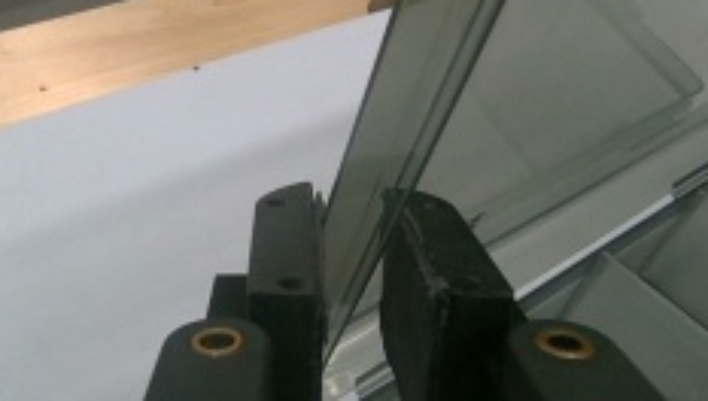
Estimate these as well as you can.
The z-distance from the camera to the point at 16,296 is 20 cm.
The z-distance from the camera to the point at 56,89 is 30 cm.
The z-distance from the camera to the point at 205,375 is 6 cm.
The z-distance from the camera to the point at 682,293 is 23 cm.
The z-distance from the camera to the point at 554,393 is 7 cm.
